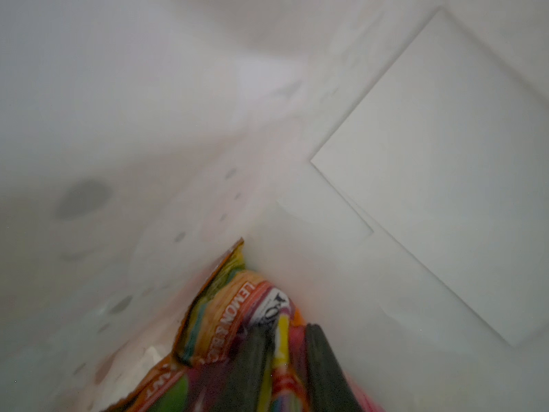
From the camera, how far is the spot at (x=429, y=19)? 8.0 centimetres
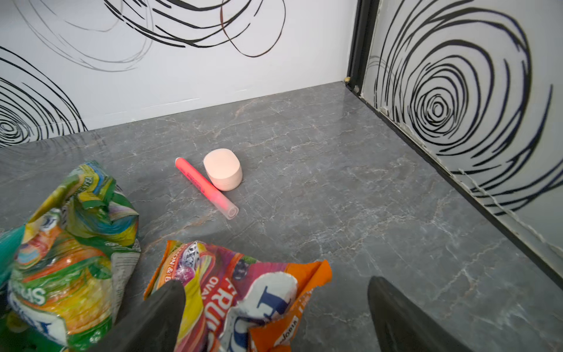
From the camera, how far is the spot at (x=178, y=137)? 34.6 centimetres
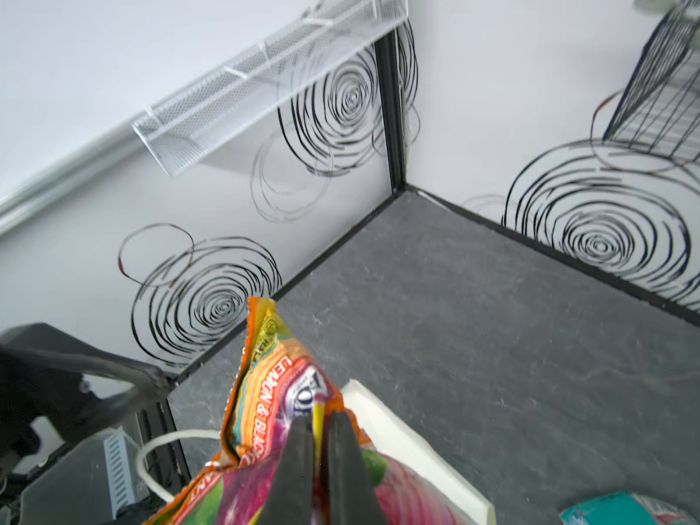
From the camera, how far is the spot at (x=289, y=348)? 10.8 centimetres
